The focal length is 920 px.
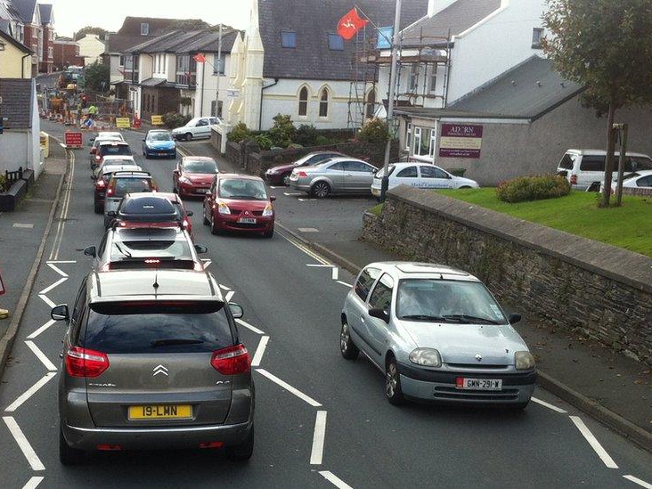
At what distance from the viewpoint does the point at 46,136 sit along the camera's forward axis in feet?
174

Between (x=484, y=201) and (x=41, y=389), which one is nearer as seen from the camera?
(x=41, y=389)

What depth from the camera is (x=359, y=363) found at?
1390 cm

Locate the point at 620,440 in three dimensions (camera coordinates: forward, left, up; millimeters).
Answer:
(10877, -3434, -2288)

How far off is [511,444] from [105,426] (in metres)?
4.66

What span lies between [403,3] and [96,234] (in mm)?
46554

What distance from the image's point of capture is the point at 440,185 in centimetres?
3697

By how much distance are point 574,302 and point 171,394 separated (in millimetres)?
9356

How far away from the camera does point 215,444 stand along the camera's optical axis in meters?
8.49

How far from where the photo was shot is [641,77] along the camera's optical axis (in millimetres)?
19116

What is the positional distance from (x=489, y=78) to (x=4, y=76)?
28295mm

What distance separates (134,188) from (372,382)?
1791 centimetres

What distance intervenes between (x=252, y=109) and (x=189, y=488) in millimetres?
56530

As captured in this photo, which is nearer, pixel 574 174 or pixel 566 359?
pixel 566 359

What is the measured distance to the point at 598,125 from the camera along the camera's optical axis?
3928 cm

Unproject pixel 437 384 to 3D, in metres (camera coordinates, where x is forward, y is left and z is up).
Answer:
(11.09, -1.34, -1.68)

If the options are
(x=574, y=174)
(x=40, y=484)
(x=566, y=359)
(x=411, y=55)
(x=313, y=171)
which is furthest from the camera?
(x=411, y=55)

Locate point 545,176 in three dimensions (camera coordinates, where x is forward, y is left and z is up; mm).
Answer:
(23622, -5576, 1721)

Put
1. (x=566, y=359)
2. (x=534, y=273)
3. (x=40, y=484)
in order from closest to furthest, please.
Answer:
(x=40, y=484) → (x=566, y=359) → (x=534, y=273)

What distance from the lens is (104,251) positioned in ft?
52.3

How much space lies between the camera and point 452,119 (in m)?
39.4

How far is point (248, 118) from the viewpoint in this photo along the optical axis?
2513 inches

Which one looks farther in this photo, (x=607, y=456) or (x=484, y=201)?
(x=484, y=201)
